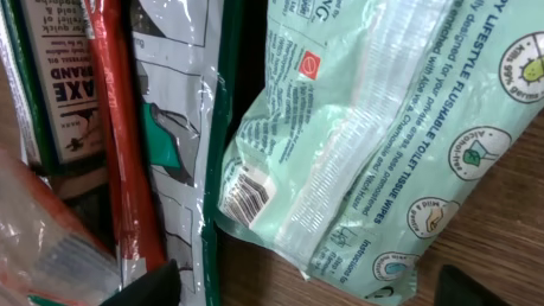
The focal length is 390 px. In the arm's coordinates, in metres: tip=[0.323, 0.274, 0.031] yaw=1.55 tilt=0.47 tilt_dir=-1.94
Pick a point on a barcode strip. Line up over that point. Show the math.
Barcode strip: at (248, 197)
Spot straight below the gripper: (323, 260)
Gap right in the picture ~ -0.027 m
Gap up in the picture ~ 0.010 m
Picture right, in the arm's axes = (cos(yaw), sin(yaw)) = (cos(1.55), sin(1.55)) = (0.021, 1.000)
Picture up, in the arm's axes = (-sin(yaw), cos(yaw)) = (-1.000, 0.021)
Move = gap right * picture right + gap up * picture up = -0.027 * (0.021, 1.000) + 0.010 * (-1.000, 0.021) = (-0.011, -0.027) m
Goal = tip + move = (0.323, 0.274) + (-0.011, -0.027) = (0.312, 0.247) m
Length of the move = sqrt((-0.011)**2 + (-0.027)**2) = 0.029 m
Lined up before moving (within 0.02 m)? 0.029 >= 0.02, so no
